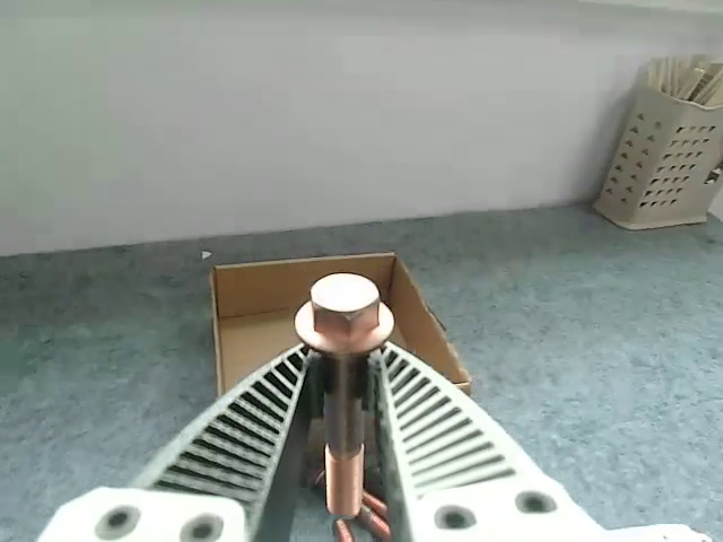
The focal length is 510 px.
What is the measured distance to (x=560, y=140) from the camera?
1.991 feet

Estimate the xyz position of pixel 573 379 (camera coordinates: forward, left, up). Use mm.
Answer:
(409, -170, -88)

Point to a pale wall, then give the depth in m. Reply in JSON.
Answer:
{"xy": [340, 113], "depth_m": 0.489}

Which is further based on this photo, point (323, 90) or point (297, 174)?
point (297, 174)

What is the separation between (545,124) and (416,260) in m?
0.228

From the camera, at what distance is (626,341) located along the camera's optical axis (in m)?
0.455

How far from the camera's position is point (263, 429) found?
0.098 meters

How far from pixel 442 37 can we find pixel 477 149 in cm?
13.5

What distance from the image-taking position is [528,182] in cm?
62.7

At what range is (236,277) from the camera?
0.398 meters

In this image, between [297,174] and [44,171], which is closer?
[44,171]

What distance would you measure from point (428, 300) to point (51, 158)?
34.3cm

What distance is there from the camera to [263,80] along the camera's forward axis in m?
0.446

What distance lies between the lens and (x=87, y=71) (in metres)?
0.395

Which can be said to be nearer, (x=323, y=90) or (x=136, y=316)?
(x=136, y=316)

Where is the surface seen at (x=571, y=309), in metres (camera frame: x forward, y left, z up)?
(0.484, -0.199, -0.037)

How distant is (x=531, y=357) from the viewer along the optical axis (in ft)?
1.392

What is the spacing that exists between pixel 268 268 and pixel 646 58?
49.7 centimetres
